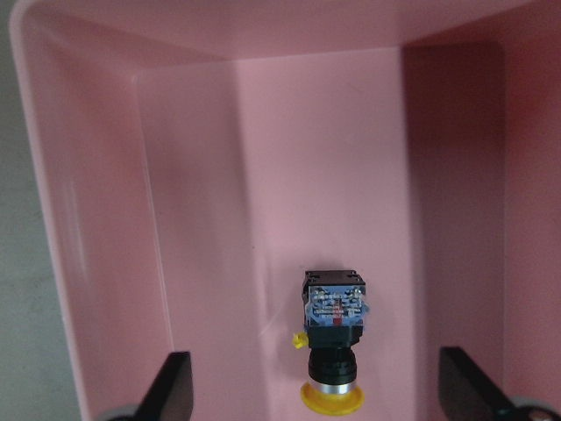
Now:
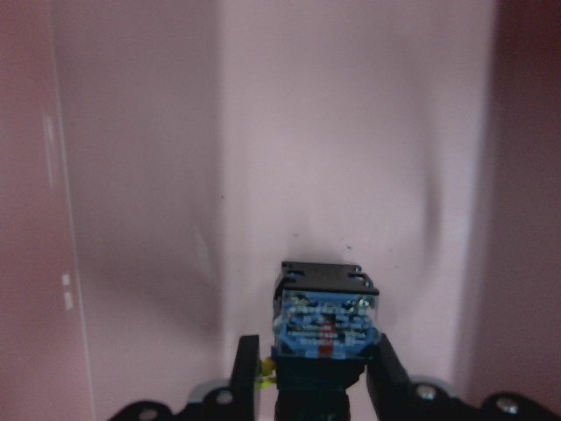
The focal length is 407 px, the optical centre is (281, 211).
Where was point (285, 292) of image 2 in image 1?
[310, 287]
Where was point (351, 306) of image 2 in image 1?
[350, 293]
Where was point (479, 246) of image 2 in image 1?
[419, 250]
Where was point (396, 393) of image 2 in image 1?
on the gripper
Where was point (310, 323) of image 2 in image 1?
[327, 305]
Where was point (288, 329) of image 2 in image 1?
[314, 309]
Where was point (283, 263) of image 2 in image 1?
[306, 272]
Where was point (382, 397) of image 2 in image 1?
on the gripper
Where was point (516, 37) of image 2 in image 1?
[419, 133]
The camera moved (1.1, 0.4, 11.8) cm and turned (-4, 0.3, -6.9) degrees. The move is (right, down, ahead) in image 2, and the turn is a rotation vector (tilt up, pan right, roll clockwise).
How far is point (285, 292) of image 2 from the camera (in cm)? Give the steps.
Match in image 1: (310, 287)
Lens distortion: small
Without the rotation = (310, 287) rotated by (4, -0.3, 6.9) degrees = (300, 261)
Shift in y = 261 - 292 = -31 px
Pixels from centre = 261 - 211 = 50 px
Depth = (focal length * move down - pixels from centre * move ahead) / shift = (407 * 0.4 - 50 * 11.8) / (-31) = (162.8 - 590) / (-31) = -427.2 / (-31) = 13.8 cm
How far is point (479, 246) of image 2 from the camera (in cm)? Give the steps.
Match in image 1: (419, 250)
Lens distortion: small
Without the rotation = (419, 250) rotated by (4, -0.3, 6.9) degrees = (412, 238)
Shift in x = 412 - 479 = -67 px
Pixels from centre = 412 - 281 = 131 px
Depth = (focal length * move right - pixels from centre * move ahead) / shift = (407 * 1.1 - 131 * 11.8) / (-67) = (447.7 - 1545.8) / (-67) = -1098.1 / (-67) = 16.4 cm
